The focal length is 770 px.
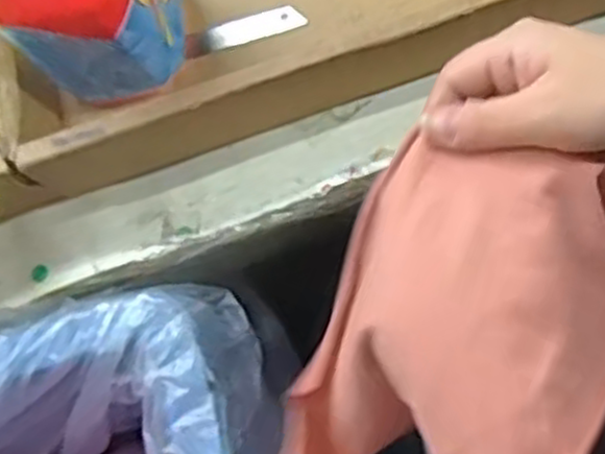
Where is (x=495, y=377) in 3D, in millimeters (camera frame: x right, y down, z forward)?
(78, 60, 302)

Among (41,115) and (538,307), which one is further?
(41,115)

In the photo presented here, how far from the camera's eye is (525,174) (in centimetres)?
32.1

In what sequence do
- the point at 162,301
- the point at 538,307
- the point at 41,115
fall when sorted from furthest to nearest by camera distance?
the point at 41,115 → the point at 162,301 → the point at 538,307

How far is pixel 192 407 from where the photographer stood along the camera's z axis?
0.407 metres

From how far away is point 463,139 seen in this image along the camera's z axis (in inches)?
12.96

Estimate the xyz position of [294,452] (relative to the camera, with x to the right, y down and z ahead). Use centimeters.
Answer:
(0.0, 11.1, 40.4)

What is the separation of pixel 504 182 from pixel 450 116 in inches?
1.49

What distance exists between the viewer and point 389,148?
17.34 inches

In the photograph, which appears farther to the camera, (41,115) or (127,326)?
(41,115)

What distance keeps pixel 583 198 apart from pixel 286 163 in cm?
19.2

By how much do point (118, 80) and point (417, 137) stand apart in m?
0.199

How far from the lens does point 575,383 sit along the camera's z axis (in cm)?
31.2

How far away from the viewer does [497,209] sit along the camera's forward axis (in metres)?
0.320

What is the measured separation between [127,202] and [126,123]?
2.45 inches

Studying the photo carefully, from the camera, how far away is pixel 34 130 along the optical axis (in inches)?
18.36

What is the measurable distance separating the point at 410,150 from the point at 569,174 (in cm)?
7.2

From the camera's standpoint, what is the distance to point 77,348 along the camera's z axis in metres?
0.430

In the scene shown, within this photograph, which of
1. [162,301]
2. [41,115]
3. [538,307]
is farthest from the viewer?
[41,115]

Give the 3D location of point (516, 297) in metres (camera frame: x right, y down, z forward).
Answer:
(0.089, 0.029, 0.309)

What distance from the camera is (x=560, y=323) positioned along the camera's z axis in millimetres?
313

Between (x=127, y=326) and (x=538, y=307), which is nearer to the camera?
(x=538, y=307)

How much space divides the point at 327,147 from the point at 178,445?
17.4cm
